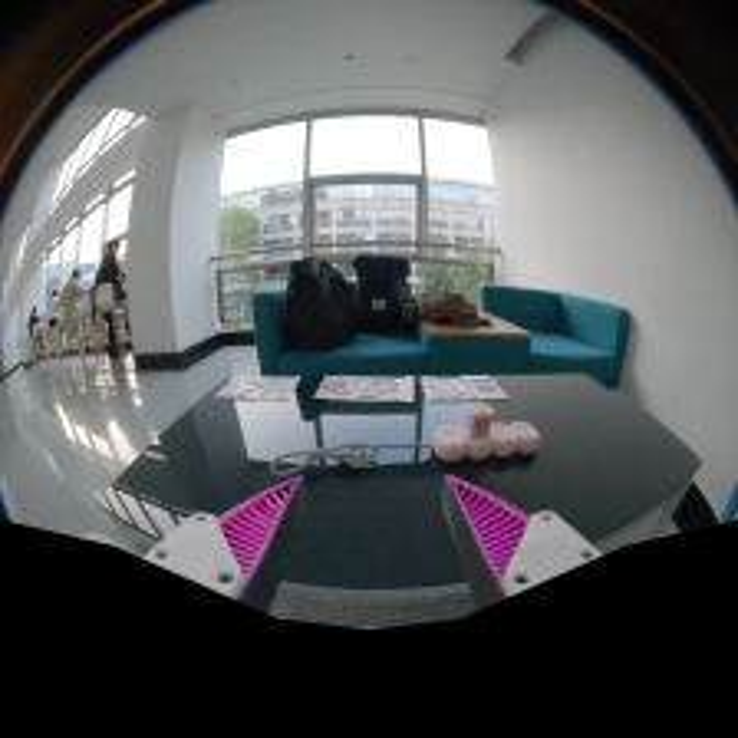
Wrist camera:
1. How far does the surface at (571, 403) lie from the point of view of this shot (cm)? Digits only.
60
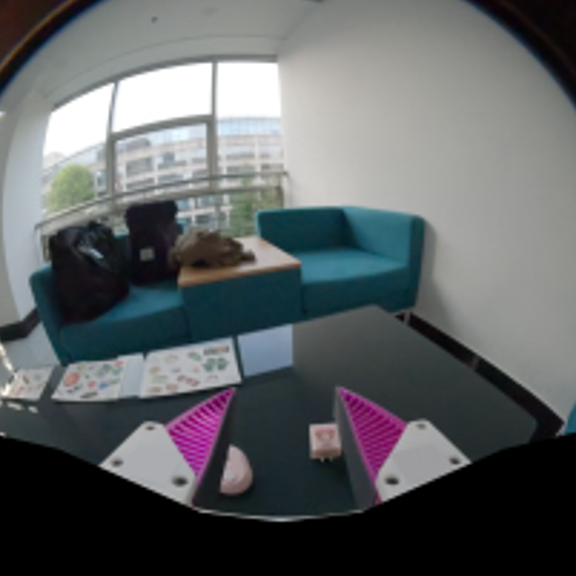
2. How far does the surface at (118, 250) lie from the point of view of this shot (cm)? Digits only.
102
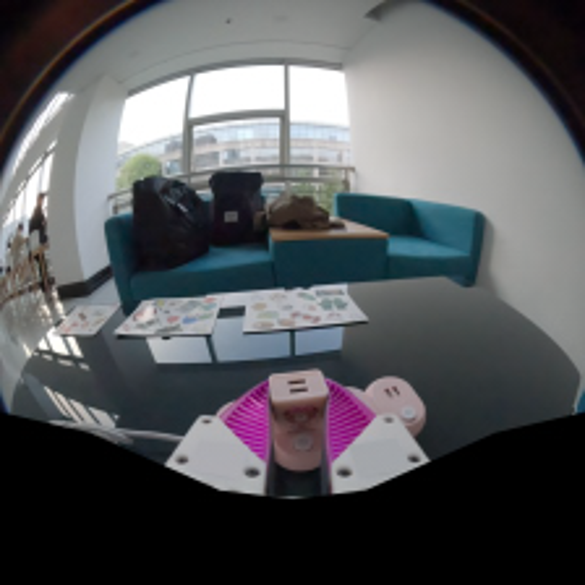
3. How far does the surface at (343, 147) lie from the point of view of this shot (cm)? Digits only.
252
